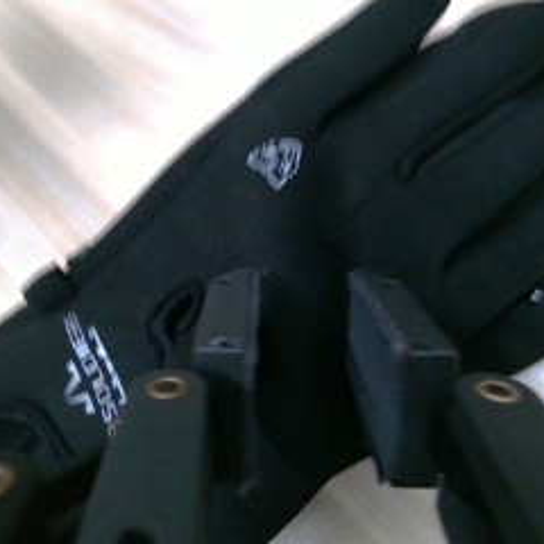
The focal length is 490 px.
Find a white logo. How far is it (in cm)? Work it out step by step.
Position in the image: (273, 159)
Edges: (263, 173), (295, 140)
Apparent size = √((295 − 263)² + (173 − 140)²) = 46 px
Physical size ≈ 1.3 cm
Distance from the camera = focal length × physical size ÷ apparent size = 490 × 1.3 ÷ 46 = 13.8 cm
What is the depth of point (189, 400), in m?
0.065
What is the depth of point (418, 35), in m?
0.145
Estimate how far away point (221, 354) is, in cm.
7.2
